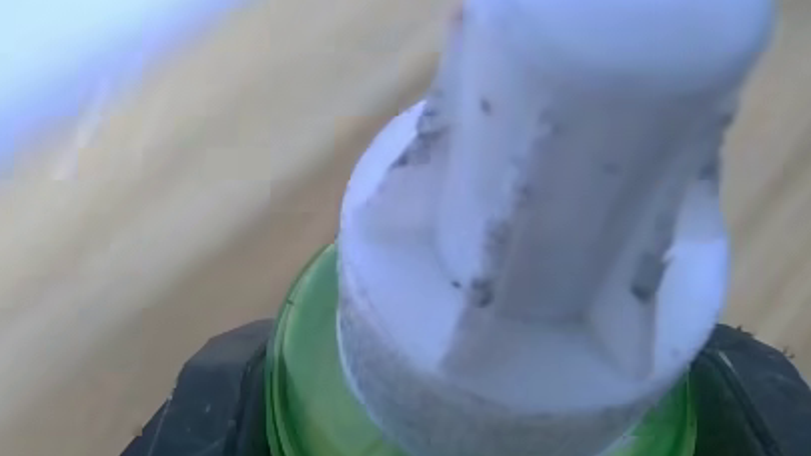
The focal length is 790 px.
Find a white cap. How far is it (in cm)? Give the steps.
Pixel: (587, 301)
Edge pixels: (369, 149), (720, 209)
Apparent size = √((720 − 369)² + (209 − 149)²) = 356 px
True size ≈ 2.7 cm
Depth = focal length × true size / apparent size = 790 × 2.7 / 356 = 6.0 cm
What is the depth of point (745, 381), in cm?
7.2
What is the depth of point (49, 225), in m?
0.202
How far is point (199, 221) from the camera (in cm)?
20.0
